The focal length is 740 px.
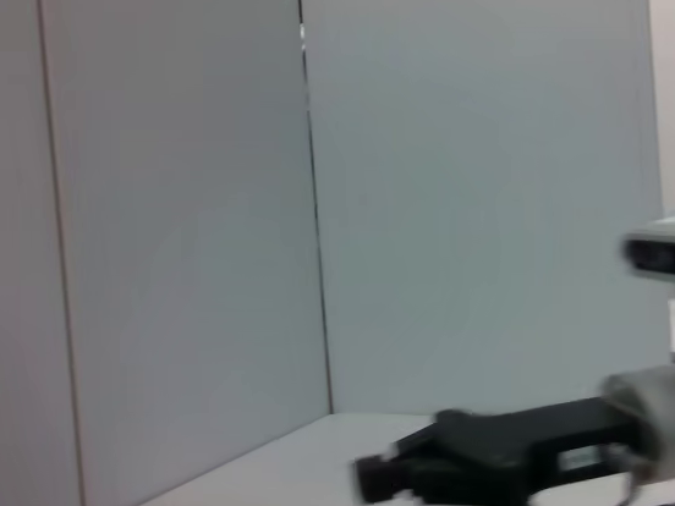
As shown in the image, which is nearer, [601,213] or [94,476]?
[94,476]

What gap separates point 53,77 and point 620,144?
53.9cm

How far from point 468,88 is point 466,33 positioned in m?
0.061

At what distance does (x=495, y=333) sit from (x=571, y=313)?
0.279 feet

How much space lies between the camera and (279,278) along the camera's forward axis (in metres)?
0.840

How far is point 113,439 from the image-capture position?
619mm

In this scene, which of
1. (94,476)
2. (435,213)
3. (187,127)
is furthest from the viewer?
(435,213)

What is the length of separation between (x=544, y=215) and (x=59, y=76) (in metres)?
0.495

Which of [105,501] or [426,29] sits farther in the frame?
[426,29]

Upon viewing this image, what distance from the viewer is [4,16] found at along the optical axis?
1.861 feet

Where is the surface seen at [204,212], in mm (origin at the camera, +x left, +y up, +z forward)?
(131, 41, 740)

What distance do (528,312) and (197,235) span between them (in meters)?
0.364

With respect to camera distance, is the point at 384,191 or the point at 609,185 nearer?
the point at 609,185

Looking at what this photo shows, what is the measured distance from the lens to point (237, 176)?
2.590 feet

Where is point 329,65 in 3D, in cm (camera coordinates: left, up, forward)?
(1.0, 22.8, 91.4)

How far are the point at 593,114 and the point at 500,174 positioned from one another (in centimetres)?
11.2

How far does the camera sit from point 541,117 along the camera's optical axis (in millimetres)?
799

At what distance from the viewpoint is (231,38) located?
0.804 metres

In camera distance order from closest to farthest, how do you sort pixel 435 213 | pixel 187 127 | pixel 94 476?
pixel 94 476, pixel 187 127, pixel 435 213

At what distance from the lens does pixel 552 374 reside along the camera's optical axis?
80.0 cm

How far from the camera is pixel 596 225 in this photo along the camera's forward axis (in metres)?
0.776

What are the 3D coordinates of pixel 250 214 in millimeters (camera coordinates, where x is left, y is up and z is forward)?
(94, 41, 803)

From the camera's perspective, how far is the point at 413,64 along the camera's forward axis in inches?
34.03
